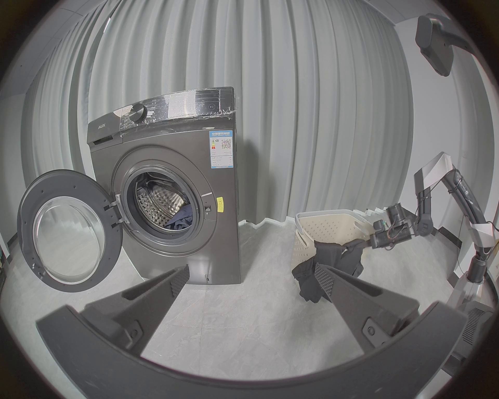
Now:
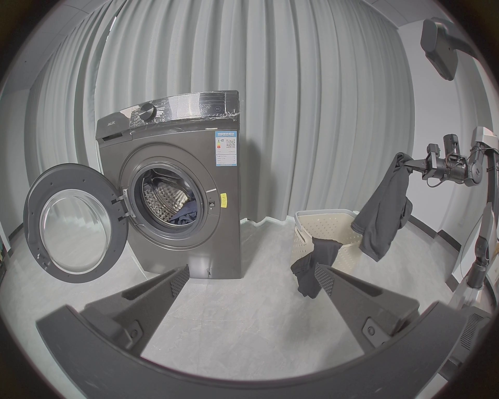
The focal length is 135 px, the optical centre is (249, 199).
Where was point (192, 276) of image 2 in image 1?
[191, 280]
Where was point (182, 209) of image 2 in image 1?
[179, 213]
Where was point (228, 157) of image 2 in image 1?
[224, 158]
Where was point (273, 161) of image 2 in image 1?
[271, 161]
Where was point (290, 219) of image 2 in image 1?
[290, 220]
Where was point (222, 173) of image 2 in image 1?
[218, 175]
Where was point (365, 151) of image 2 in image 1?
[364, 149]
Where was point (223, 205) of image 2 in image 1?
[219, 209]
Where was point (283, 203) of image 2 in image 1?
[282, 204]
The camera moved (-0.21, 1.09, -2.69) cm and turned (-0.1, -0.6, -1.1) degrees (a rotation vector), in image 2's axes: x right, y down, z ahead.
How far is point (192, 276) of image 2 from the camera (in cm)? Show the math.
Match in image 1: (191, 280)
Lens distortion: too large to triangulate
Depth by eye ≈ 63.3 cm
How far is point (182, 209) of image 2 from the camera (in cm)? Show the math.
Match in image 1: (179, 213)
Lens distortion: small
Without the rotation = (179, 213) rotated by (0.1, 0.6, 1.1) degrees = (181, 211)
Parallax in y = 211 − 209 = 2 px, too small to triangulate
Depth by eye ≈ 68.5 cm
